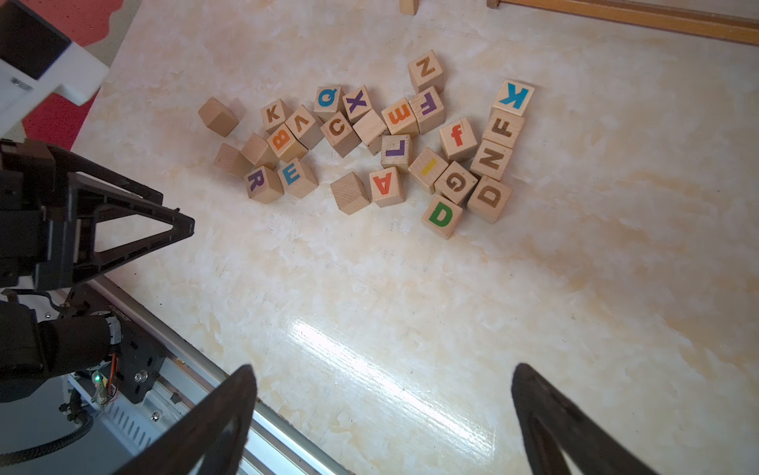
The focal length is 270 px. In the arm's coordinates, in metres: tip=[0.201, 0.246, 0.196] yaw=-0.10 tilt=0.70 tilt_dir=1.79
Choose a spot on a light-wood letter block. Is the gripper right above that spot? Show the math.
Light-wood letter block: pixel (486, 203)
Going straight down, the gripper lands at: (425, 322)
Gap right in the image ≈ 0.061 m
Gap up in the image ≈ 0.103 m
Image right, in the arm's axes = (cos(yaw), sin(yaw)) = (cos(-0.10), sin(-0.10)) = (0.995, -0.100)
Image up, in the arm's axes = (-sin(yaw), cos(yaw)) = (0.100, 0.995)
Move = gap right × image right + gap up × image up = 0.061 × (0.995, -0.100) + 0.103 × (0.100, 0.995) = (0.071, 0.096) m
Target = tip + move = (0.201, 0.246) + (0.071, 0.096) = (0.272, 0.342) m
Distance to move = √(0.071² + 0.096²) = 0.119 m
Lined up (within 0.02 m)? 0.119 ≥ 0.02, so no
